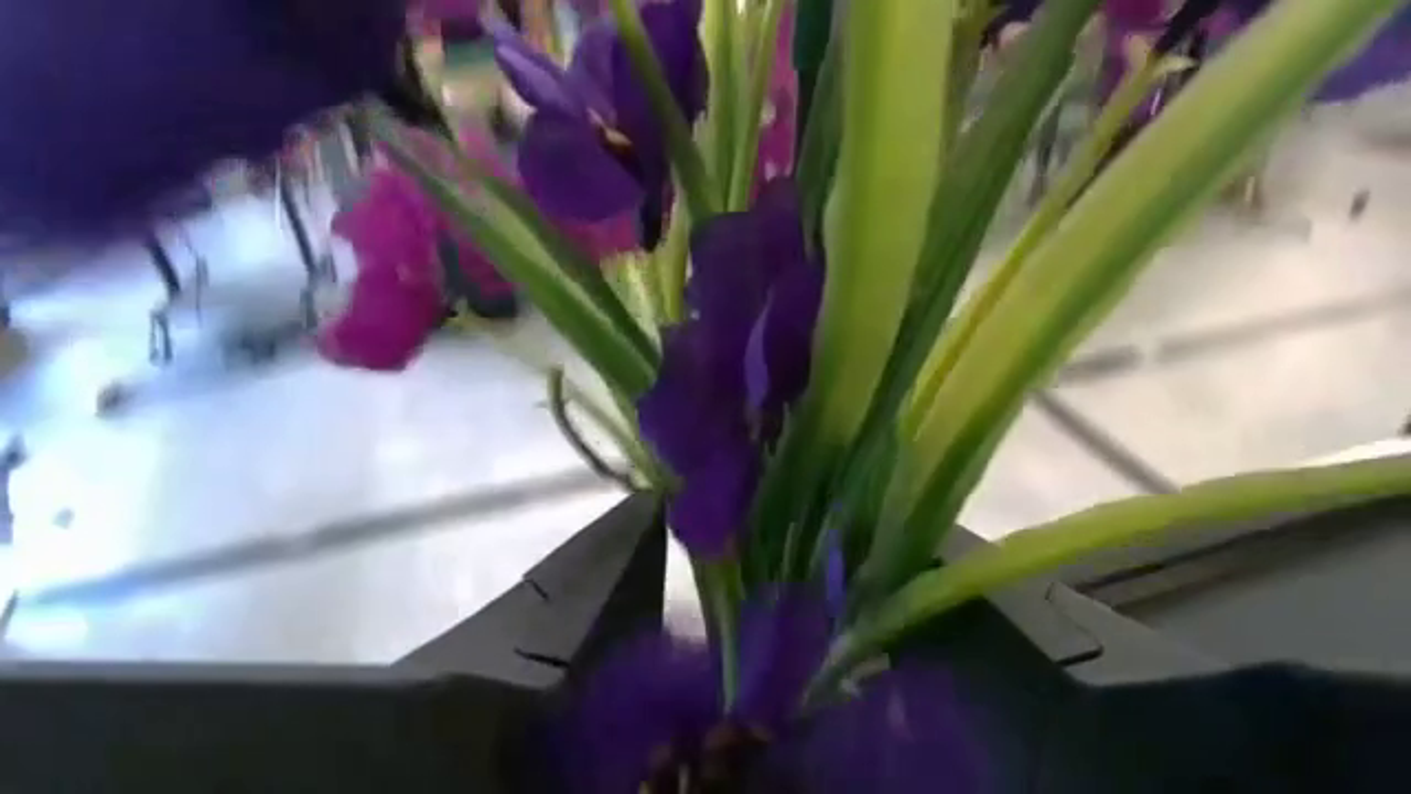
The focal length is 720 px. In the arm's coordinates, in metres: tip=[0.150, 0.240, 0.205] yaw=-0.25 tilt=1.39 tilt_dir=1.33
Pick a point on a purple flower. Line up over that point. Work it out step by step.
Purple flower: at (733, 378)
Where the gripper would land: (776, 528)
Error right in the image ≈ -0.005 m
Error up in the image ≈ -0.006 m (measured in the arm's xy plane; from this camera angle, the point appears above the landing spot)
Image right, in the arm's axes = (cos(yaw), sin(yaw)) = (cos(-0.25), sin(-0.25)) = (0.969, -0.247)
Image up, in the arm's axes = (-sin(yaw), cos(yaw)) = (0.247, 0.969)
Move = error right · image right + error up · image up = -0.005 · (0.969, -0.247) + (-0.006) · (0.247, 0.969) = (-0.006, -0.005) m
Goal = tip + move = (0.150, 0.240) + (-0.006, -0.005) = (0.144, 0.235) m
Distance to move = √((-0.006)² + (-0.005)²) = 0.008 m
Lined up before moving (within 0.02 m)? 0.008 < 0.02, so yes
